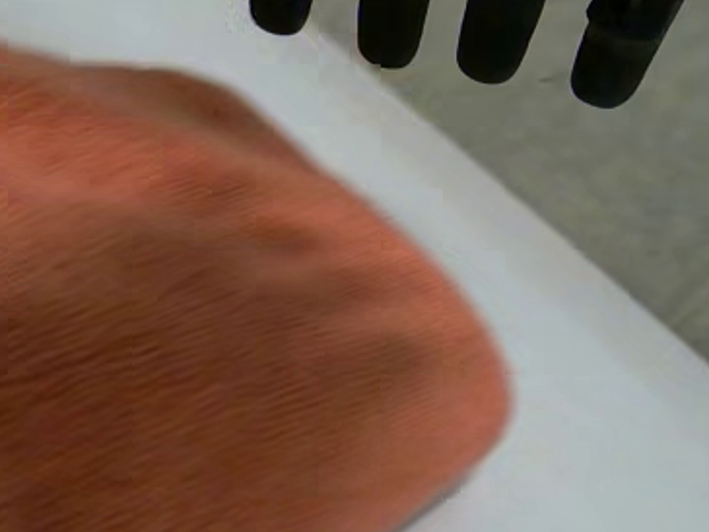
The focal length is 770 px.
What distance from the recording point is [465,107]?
2.491 ft

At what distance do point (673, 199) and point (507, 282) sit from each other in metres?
0.23

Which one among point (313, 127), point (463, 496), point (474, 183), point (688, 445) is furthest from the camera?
point (474, 183)

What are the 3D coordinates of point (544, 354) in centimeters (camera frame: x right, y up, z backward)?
(10.2, -4.8, -42.8)

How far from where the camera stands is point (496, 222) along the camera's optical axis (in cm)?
60.5

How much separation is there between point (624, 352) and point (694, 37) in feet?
0.91

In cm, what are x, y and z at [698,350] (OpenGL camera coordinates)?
(26.8, -6.8, -63.8)

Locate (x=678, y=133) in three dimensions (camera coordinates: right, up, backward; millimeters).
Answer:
(252, 103, -651)

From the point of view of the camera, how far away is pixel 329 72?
71.3 centimetres

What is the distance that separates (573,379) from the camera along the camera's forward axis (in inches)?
16.64

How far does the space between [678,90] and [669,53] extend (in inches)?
1.22

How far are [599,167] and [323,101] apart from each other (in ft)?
0.80

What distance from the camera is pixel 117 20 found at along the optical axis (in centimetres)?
49.2

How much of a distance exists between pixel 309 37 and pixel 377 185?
32.8 centimetres

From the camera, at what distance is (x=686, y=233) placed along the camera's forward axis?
0.65 m

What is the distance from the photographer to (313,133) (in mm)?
529

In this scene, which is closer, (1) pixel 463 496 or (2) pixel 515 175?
(1) pixel 463 496

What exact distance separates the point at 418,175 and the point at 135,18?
0.23 metres

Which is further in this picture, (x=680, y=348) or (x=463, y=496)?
(x=680, y=348)

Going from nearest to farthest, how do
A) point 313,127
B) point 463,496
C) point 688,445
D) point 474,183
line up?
point 463,496
point 688,445
point 313,127
point 474,183

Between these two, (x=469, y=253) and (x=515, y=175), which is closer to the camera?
(x=469, y=253)

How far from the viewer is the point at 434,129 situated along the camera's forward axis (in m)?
0.77

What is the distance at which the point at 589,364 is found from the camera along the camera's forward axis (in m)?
0.46
